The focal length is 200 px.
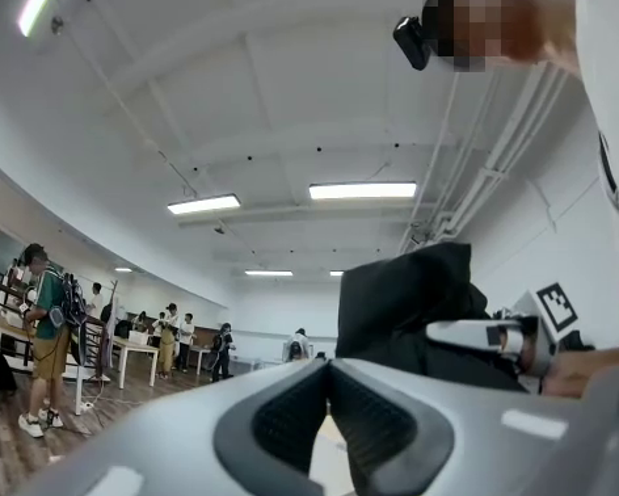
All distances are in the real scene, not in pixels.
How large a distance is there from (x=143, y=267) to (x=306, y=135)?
3.577m

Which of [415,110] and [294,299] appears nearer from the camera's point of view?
[415,110]

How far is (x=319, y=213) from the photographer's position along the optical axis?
342.6 cm

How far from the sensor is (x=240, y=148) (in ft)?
8.680

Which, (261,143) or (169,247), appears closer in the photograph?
(261,143)

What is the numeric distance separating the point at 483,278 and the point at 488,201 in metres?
1.134

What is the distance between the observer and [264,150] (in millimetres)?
2651

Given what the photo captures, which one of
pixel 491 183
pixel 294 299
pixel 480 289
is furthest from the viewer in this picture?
pixel 294 299

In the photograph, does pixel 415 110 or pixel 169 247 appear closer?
pixel 415 110

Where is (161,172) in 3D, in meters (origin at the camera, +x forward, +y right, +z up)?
(2.932, -2.555, 1.329)

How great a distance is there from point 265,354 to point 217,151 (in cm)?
471.0

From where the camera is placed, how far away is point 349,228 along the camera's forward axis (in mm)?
3824

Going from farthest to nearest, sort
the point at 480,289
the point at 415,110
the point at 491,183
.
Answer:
the point at 480,289, the point at 415,110, the point at 491,183

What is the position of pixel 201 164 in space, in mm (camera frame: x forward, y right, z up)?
(2889, -1740, 1350)

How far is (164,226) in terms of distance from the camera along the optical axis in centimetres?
365.2

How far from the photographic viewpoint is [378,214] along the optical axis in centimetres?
323.1

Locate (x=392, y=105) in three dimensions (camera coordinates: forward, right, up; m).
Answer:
(1.918, 0.932, 1.663)

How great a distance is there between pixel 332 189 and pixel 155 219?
3562 mm

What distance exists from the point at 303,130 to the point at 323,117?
1.005 ft

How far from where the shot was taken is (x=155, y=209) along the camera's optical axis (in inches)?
134.93

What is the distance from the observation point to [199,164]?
9.448ft

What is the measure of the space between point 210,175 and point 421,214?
3.671 metres

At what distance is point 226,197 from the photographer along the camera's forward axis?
7.681 ft
